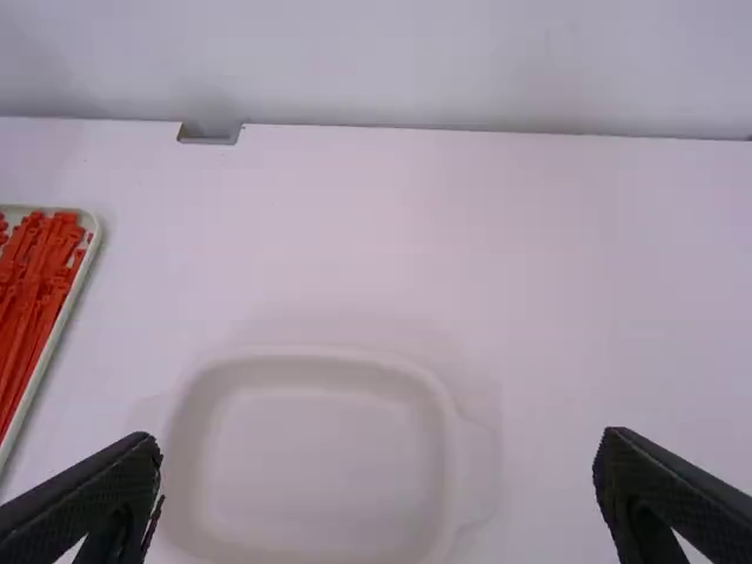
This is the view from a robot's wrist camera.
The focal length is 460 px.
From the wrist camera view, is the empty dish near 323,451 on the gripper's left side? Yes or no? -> yes
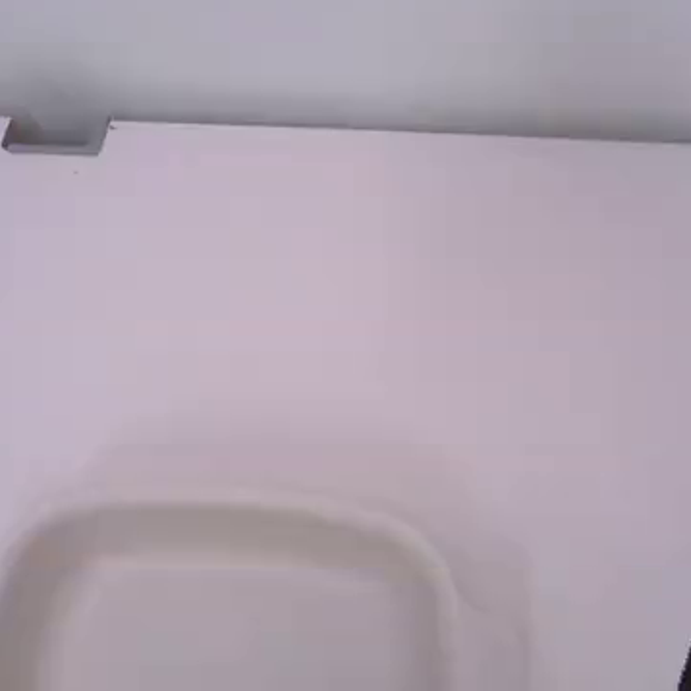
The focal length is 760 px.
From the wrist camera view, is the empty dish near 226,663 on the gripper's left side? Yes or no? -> yes
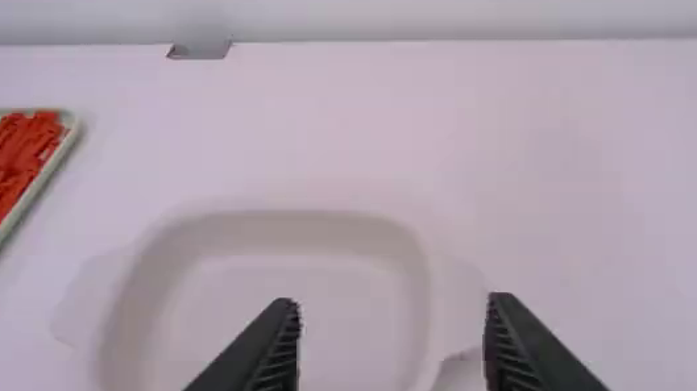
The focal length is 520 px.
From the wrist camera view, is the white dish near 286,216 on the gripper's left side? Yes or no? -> yes
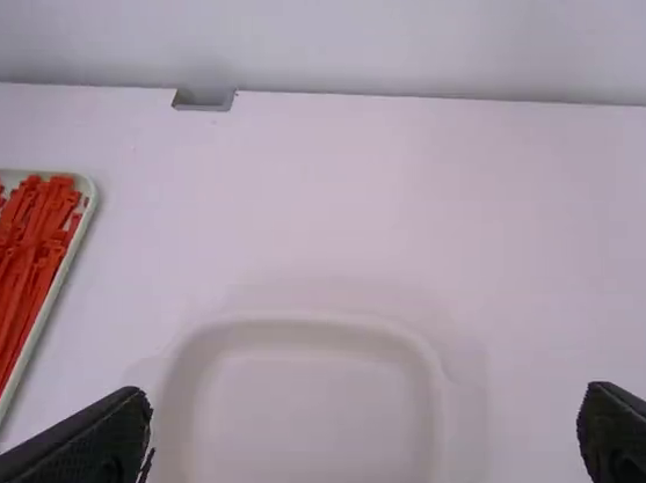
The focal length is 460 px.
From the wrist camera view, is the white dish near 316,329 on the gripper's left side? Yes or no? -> yes
